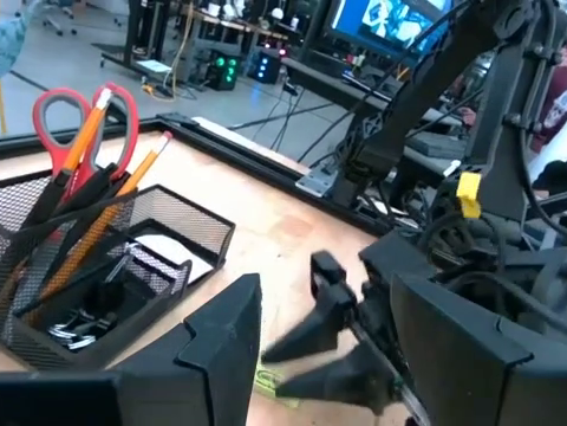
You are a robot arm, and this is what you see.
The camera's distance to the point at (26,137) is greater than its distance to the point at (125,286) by 15cm.
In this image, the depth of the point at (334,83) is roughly 121cm.
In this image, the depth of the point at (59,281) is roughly 27cm.
